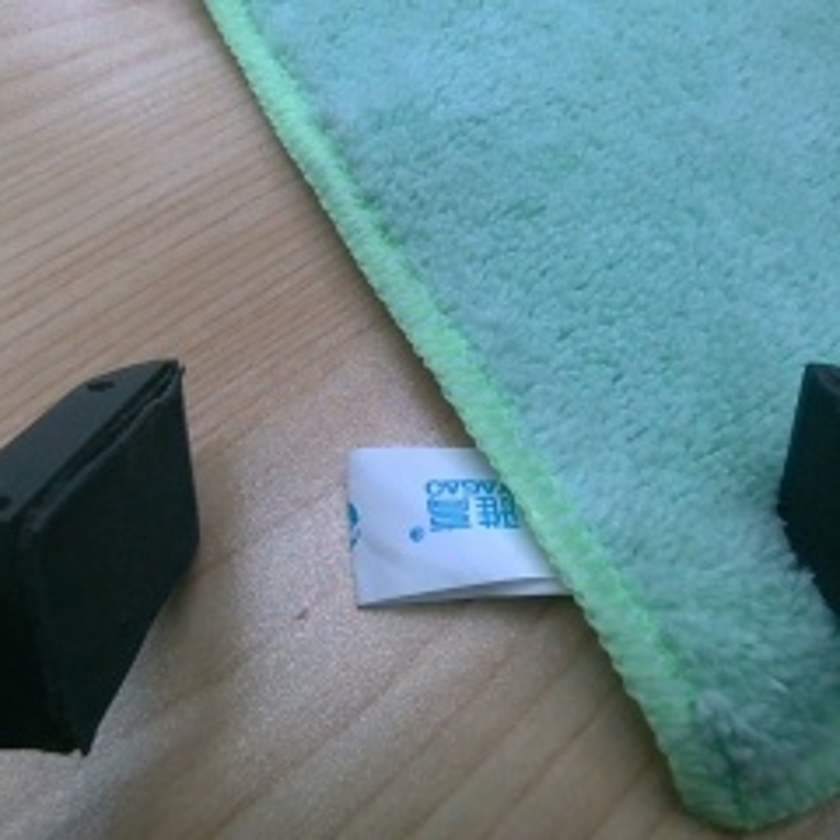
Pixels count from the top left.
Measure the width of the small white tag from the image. 2.3 cm
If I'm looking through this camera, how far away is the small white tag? 9.8 cm
